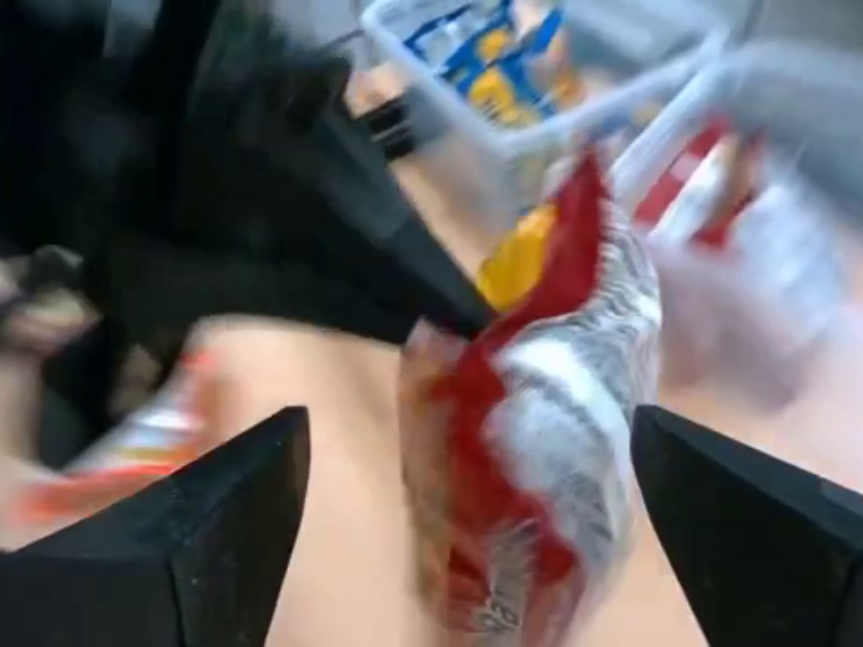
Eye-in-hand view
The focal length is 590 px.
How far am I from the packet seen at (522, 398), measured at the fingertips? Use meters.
Around 0.010 m
